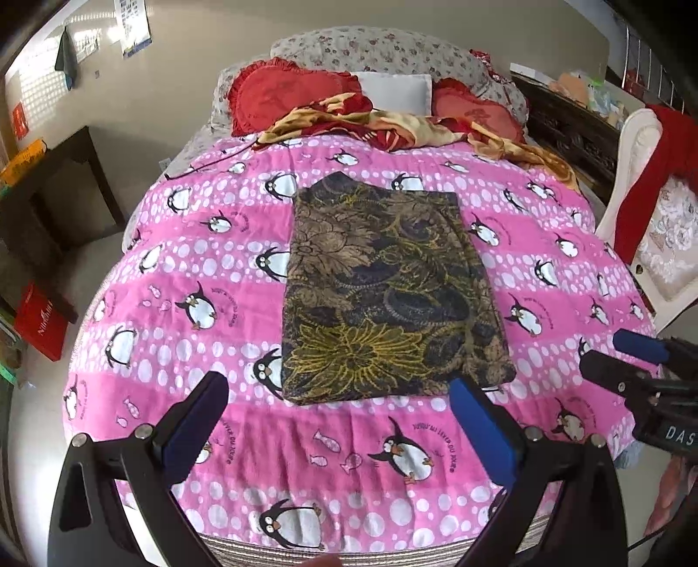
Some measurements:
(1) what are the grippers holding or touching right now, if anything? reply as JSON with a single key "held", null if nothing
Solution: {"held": null}
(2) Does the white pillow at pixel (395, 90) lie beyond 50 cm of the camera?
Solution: yes
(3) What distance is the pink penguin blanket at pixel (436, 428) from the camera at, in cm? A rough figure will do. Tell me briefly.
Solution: It's about 20 cm away.
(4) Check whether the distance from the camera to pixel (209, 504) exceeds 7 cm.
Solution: yes
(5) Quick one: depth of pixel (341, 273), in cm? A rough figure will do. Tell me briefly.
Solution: Looks like 28 cm.
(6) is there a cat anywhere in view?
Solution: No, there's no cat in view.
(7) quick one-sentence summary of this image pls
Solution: Black gripper jaws with blue pads reach over a bed with a pink penguin-print cover, a dark floral cloth laid flat on it, and red and white pillows at the head.
